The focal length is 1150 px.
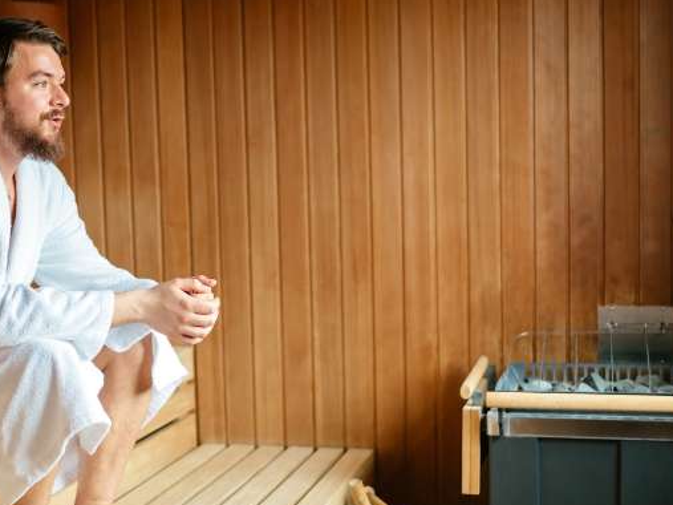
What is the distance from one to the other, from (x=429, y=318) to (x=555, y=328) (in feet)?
1.23

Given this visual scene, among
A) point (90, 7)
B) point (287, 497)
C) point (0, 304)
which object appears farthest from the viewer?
point (90, 7)

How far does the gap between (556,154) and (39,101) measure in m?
1.57

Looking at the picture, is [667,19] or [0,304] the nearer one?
[0,304]

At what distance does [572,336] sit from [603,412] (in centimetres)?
52

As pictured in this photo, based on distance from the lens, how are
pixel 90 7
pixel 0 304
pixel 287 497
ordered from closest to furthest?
pixel 0 304
pixel 287 497
pixel 90 7

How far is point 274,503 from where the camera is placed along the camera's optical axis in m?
3.01

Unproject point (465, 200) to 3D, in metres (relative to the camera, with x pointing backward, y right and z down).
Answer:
(-3.46, 0.38, -0.16)

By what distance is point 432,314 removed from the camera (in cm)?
350

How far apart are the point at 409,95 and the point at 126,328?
1.34 meters

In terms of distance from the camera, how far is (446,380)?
3.51 meters

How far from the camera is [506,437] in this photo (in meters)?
2.91

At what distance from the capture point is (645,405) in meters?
2.83

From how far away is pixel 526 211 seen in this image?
11.2 feet

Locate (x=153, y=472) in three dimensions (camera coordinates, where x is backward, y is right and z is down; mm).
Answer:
(-3319, -534, 641)

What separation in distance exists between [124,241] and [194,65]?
0.61 meters

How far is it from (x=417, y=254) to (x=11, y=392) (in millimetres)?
1595

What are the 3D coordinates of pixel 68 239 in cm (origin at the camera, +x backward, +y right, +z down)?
(-285, -67, -3)

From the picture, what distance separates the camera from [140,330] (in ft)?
8.27

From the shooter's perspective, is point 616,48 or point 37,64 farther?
point 616,48

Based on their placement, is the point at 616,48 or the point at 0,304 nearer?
the point at 0,304

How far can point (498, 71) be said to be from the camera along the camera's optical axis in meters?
3.41

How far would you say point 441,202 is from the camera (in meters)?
3.47
